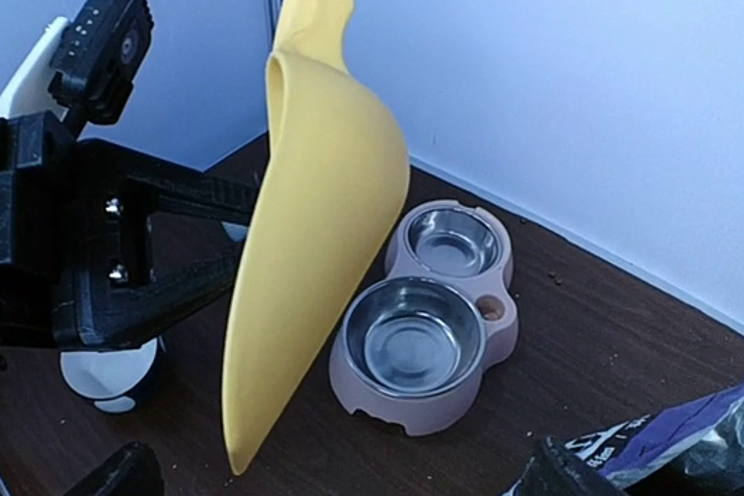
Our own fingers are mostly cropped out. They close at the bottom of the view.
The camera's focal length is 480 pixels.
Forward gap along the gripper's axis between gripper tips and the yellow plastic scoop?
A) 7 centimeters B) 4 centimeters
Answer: B)
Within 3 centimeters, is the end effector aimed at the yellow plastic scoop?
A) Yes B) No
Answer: B)
